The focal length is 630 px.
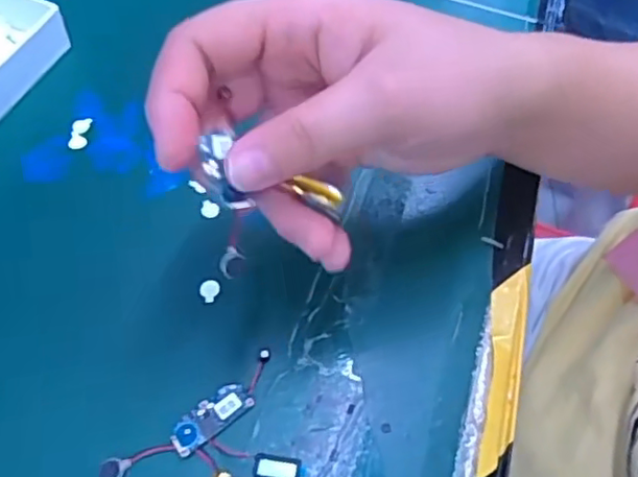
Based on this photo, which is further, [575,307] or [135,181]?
[575,307]

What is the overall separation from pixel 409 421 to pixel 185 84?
0.142m

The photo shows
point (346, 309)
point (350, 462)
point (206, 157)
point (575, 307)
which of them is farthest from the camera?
point (575, 307)

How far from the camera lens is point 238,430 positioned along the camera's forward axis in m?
0.234

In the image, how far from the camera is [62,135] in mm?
302

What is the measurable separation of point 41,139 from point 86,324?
3.73 inches

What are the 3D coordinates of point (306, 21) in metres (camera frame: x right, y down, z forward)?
(-0.004, -0.068, 0.191)

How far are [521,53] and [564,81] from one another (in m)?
0.022

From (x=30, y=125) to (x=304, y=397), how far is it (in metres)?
0.178

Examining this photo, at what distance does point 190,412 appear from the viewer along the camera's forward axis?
239 millimetres

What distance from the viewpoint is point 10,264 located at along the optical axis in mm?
267

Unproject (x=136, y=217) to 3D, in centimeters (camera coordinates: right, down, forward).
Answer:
(-7.6, -1.1, 28.1)

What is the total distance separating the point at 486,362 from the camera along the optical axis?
24.7 centimetres

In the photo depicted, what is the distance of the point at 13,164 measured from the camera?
0.291 meters

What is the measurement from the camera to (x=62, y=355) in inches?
9.96

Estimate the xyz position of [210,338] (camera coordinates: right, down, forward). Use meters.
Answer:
(-0.040, 0.036, 0.254)

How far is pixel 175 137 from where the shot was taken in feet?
0.616

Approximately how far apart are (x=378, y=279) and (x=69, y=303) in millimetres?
121

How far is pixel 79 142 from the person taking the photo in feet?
0.986

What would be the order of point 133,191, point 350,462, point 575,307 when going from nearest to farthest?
1. point 350,462
2. point 133,191
3. point 575,307

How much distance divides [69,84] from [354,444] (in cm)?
21.6

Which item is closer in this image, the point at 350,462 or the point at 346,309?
the point at 350,462

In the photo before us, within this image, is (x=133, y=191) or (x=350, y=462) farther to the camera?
(x=133, y=191)
